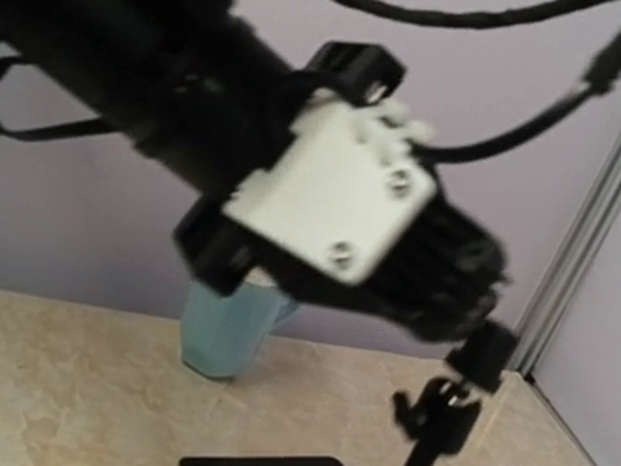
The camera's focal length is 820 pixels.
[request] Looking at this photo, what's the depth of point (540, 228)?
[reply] Looks like 94.5 centimeters.
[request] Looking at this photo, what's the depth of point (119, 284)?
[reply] Looks like 81.7 centimeters.
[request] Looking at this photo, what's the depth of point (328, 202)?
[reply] Looks like 22.6 centimeters.
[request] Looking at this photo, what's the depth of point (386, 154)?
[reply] Looks like 22.1 centimeters.
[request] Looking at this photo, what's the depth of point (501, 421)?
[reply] Looks like 85.3 centimeters.
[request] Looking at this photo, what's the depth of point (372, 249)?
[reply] Looks like 21.0 centimeters.
